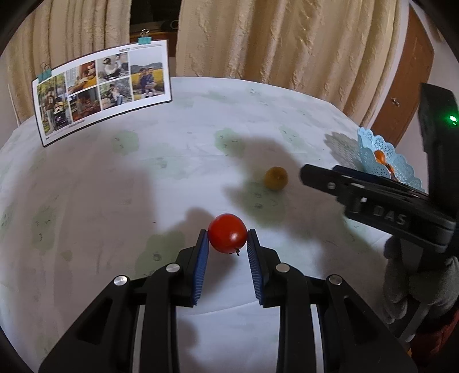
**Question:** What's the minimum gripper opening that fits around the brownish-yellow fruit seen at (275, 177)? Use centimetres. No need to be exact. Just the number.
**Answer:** 3

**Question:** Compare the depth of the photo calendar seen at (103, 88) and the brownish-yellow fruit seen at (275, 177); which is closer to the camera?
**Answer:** brownish-yellow fruit

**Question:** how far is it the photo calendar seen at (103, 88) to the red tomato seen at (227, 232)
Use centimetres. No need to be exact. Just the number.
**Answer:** 33

